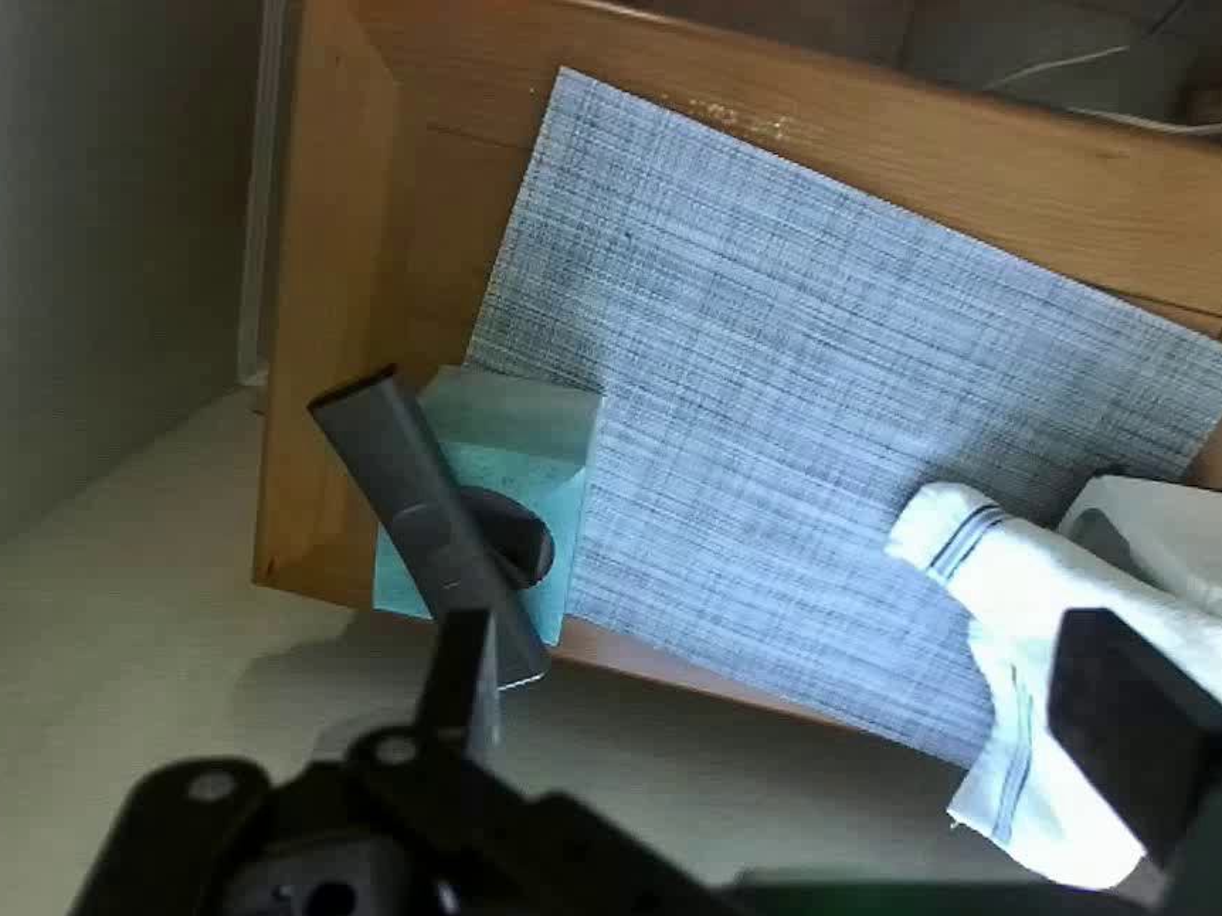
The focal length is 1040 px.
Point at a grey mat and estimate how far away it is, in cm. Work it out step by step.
Position in the image: (801, 355)
Opposite edges: (719, 673), (911, 215)
Apparent size = sqrt((911 - 719)^2 + (673 - 215)^2) = 497 px
Actual size ≈ 33.2 cm
Depth = focal length * actual size / apparent size = 1040 * 33.2 / 497 = 69.5 cm
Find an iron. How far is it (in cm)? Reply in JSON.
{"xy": [1177, 532], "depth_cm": 57.6}
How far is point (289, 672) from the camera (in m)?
0.804
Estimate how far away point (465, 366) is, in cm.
67.8
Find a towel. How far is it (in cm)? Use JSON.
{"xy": [1035, 610], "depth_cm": 62.9}
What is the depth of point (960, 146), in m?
0.589
